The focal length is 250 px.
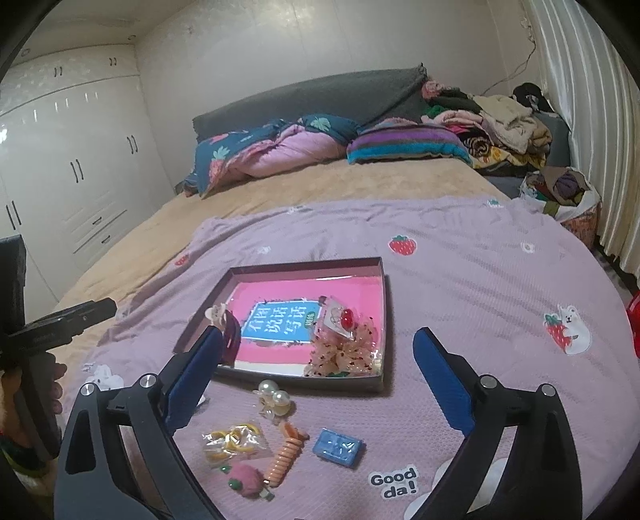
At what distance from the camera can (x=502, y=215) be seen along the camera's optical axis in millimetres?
485

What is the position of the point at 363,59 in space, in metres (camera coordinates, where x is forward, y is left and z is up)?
(1.546, -0.394, 1.745)

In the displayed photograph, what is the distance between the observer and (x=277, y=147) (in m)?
1.26

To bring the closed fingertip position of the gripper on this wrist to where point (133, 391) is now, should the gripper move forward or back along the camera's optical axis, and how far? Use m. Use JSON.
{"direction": "back", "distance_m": 0.072}

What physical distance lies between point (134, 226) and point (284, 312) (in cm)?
250.9

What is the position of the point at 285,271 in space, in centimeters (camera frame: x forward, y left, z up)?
(46.2, 6.1, -1.5)

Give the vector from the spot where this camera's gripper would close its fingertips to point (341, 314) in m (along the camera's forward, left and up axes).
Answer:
(0.194, -0.030, -0.033)

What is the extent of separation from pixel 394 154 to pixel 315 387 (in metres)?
1.10

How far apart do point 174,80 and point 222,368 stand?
9.718 feet

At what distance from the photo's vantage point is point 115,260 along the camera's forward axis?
863 millimetres

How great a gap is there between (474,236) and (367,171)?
664 mm

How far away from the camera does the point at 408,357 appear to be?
0.28 m

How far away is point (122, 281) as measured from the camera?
26.19 inches

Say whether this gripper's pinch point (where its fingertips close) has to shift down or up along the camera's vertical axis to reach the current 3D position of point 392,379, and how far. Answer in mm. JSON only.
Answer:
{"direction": "down", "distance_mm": 101}

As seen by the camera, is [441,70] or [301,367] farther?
[441,70]

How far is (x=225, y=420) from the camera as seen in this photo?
247 millimetres

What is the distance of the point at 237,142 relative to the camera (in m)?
1.24

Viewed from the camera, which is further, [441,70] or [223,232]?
[441,70]

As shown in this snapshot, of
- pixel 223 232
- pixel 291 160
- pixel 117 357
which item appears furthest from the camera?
pixel 291 160

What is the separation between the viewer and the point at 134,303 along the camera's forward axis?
1.529 ft

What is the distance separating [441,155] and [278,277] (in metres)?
1.02

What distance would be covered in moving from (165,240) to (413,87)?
2012 millimetres

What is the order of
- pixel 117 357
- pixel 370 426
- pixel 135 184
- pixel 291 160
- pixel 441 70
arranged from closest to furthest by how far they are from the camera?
1. pixel 370 426
2. pixel 117 357
3. pixel 291 160
4. pixel 441 70
5. pixel 135 184

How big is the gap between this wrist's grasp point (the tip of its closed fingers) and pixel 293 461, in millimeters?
188

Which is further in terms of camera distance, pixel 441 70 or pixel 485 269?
pixel 441 70

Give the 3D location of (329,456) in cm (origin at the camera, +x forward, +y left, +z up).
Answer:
(18.5, -1.1, -18.9)

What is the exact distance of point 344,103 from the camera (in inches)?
65.93
